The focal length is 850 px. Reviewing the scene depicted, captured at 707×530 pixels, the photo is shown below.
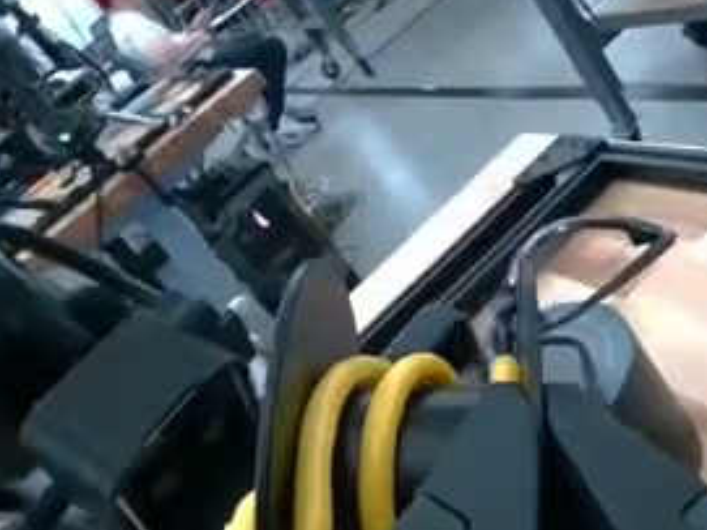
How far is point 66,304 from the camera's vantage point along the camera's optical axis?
285 mm

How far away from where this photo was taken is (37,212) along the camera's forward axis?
6.956 ft

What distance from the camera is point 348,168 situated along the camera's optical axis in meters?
3.733

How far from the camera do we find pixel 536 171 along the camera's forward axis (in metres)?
0.668

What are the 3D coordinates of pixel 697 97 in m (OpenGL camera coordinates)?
(0.979, 0.475, -2.315)

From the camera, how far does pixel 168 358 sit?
228 mm

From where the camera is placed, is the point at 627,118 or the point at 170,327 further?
the point at 627,118

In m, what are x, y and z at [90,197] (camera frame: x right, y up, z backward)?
(-0.572, 0.148, -1.941)

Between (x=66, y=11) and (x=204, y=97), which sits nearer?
(x=204, y=97)

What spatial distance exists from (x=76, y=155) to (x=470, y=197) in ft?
5.402

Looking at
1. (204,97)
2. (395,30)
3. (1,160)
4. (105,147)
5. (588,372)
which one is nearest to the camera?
(588,372)

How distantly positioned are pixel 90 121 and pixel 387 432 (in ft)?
7.845

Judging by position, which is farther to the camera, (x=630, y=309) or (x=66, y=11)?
(x=66, y=11)

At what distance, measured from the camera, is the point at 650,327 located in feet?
1.550

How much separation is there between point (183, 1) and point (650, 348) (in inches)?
184.64

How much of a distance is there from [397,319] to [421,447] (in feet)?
1.700

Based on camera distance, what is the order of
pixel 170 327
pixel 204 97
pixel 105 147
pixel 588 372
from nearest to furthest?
pixel 170 327 → pixel 588 372 → pixel 204 97 → pixel 105 147

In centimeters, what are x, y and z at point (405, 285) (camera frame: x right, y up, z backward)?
(4.4, -1.7, -68.1)

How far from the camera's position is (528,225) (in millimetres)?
624

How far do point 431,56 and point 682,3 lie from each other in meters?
2.656

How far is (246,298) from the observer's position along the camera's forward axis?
2267 mm

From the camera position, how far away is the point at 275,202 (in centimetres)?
261.9

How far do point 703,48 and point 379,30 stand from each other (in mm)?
2881
